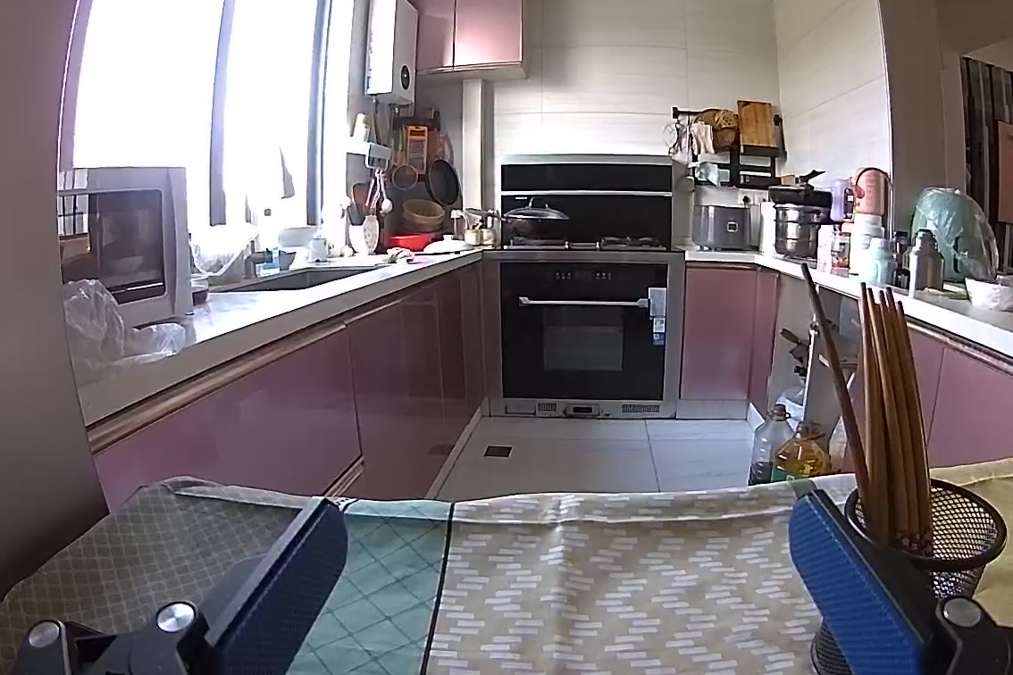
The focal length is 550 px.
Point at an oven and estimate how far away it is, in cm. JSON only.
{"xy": [586, 330], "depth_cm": 249.2}
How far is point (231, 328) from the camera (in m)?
0.699
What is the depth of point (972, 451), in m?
0.824
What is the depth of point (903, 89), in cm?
154.0
